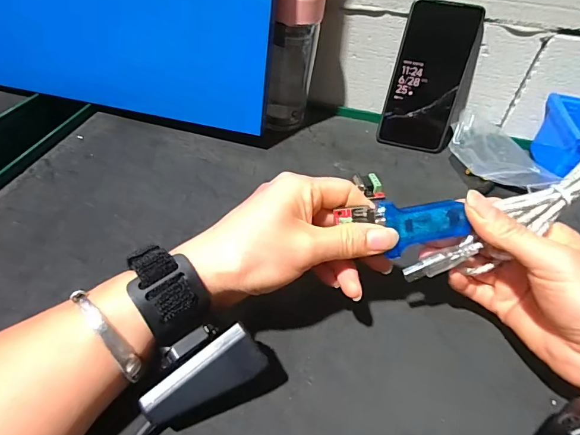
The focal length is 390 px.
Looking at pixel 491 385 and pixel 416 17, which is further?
pixel 416 17

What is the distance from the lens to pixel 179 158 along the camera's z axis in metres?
0.432

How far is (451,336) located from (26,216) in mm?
364

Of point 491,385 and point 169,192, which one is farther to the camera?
point 169,192

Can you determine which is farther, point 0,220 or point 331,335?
point 0,220

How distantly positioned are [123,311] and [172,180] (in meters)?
0.226

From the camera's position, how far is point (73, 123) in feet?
1.474

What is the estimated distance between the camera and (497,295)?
0.297m

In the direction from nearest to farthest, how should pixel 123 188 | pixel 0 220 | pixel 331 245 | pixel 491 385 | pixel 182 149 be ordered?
pixel 331 245 < pixel 491 385 < pixel 0 220 < pixel 123 188 < pixel 182 149

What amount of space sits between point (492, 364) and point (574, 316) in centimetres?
7.7

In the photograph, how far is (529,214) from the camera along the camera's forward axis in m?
0.269

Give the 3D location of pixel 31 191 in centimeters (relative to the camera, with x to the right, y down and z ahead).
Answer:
(-24.7, -2.5, 35.2)

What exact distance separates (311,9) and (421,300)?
301 mm

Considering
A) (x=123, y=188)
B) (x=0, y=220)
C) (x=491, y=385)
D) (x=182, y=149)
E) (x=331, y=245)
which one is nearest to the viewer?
(x=331, y=245)

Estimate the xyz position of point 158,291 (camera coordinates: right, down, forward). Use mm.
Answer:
(-68, 38, 198)

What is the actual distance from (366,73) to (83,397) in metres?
0.471

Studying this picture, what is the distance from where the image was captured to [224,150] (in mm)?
456

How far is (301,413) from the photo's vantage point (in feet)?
0.811

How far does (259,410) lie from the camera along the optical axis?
0.797 ft

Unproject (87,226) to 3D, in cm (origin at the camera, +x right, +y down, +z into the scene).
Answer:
(-17.8, 0.8, 32.9)

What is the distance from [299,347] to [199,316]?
0.093 meters

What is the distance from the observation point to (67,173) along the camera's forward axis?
1.247ft

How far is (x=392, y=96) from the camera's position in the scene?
48.1 cm
